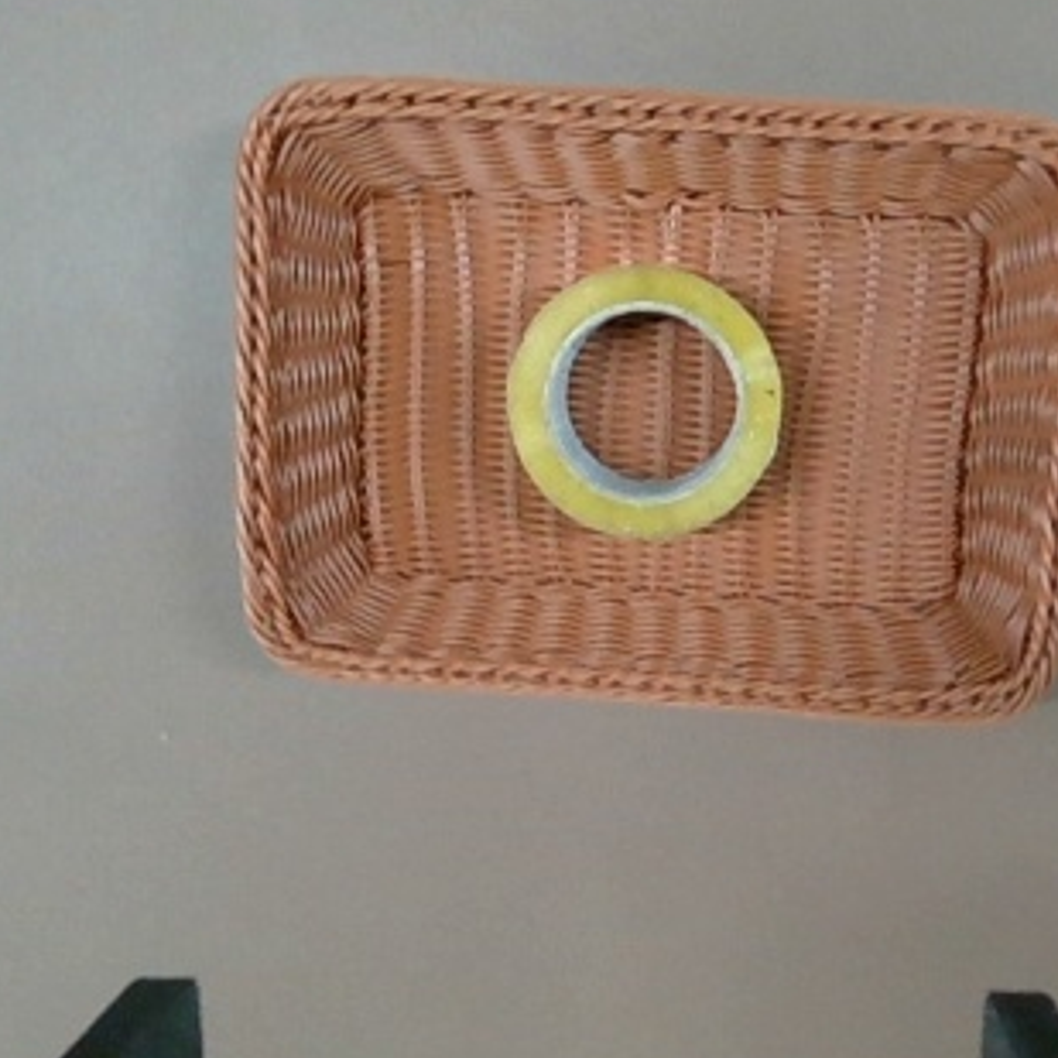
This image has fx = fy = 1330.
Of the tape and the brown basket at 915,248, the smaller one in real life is the tape.
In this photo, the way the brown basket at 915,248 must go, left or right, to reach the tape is left.
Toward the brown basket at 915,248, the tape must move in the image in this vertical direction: up.
